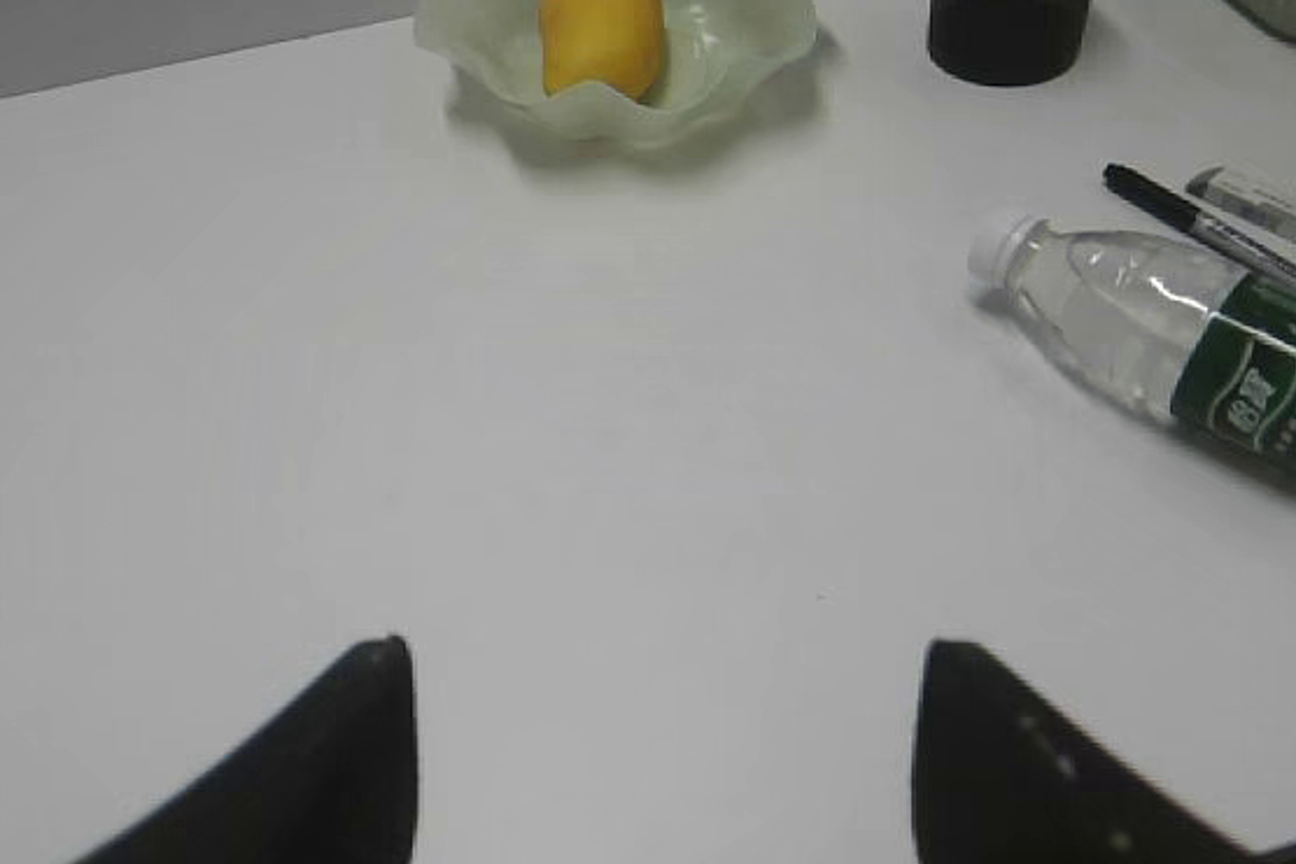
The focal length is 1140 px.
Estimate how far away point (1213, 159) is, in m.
0.539
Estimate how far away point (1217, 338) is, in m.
0.402
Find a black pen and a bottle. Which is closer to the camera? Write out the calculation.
Black pen: pixel (1159, 201), depth ≈ 51.3 cm
Bottle: pixel (1206, 345), depth ≈ 40.4 cm
Compare the depths: 40.4 < 51.3
Closer to the camera: bottle
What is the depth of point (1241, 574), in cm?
39.7
